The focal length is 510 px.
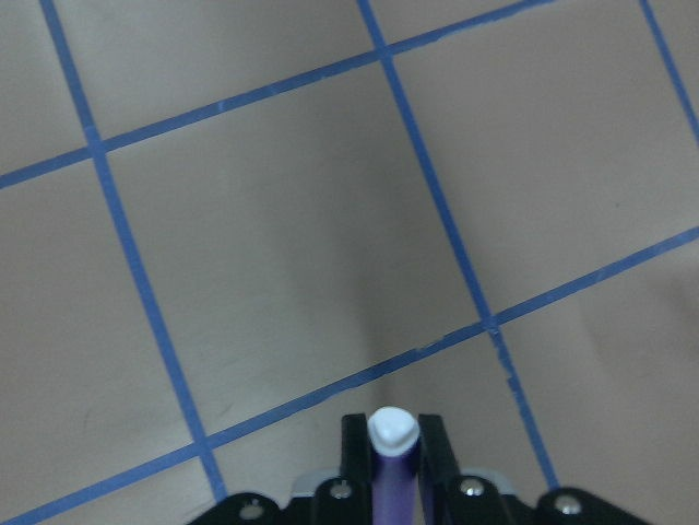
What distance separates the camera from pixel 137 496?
37.0 centimetres

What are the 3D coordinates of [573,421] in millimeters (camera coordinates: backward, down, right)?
(-412, 128, 180)

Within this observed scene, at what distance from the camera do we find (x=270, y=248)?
39.9 centimetres

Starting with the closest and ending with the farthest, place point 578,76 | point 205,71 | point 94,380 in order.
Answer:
point 94,380
point 205,71
point 578,76

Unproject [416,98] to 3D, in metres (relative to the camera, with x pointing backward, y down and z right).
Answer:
(-0.425, -0.139, 0.054)

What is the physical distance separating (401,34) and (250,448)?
357mm

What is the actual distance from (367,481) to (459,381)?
30.1 cm

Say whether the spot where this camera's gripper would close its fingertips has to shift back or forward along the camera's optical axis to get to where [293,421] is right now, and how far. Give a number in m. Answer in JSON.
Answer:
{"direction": "forward", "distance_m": 0.227}

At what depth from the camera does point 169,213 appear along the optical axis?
0.393 meters

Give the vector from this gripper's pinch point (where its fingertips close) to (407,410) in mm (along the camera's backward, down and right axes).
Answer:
(-238, 57, 31)

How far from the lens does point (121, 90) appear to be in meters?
0.399

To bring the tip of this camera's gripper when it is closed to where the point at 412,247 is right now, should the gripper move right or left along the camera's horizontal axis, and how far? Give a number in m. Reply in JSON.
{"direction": "right", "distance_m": 0.036}

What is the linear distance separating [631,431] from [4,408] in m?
0.487

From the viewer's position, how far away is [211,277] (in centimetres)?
39.2

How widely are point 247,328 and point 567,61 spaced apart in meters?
0.357

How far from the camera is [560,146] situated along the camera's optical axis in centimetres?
43.5

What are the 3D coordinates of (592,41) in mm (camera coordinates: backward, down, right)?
(-449, -198, 213)

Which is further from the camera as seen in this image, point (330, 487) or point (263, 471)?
point (263, 471)

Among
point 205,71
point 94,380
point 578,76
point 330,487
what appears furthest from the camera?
point 578,76

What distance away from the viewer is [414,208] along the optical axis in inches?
16.35

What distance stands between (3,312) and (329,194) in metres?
0.258

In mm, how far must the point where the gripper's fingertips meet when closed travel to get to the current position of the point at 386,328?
243

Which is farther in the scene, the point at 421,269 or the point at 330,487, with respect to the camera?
the point at 421,269

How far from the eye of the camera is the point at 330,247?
1.327ft

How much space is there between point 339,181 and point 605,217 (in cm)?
23.0

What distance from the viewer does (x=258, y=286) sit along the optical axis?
39.5 centimetres
